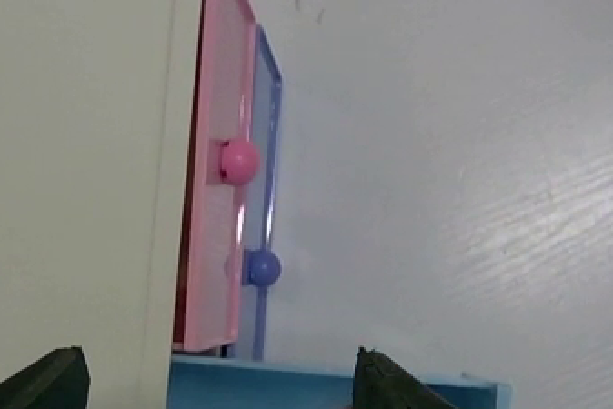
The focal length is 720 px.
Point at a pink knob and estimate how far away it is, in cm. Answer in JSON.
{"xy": [241, 157], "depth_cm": 28.1}
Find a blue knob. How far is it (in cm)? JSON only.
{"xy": [264, 268], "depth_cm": 35.7}
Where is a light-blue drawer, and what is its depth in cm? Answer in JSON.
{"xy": [228, 408], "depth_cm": 30.4}
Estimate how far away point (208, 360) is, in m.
0.25
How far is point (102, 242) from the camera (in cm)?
25.4
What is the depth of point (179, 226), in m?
0.25
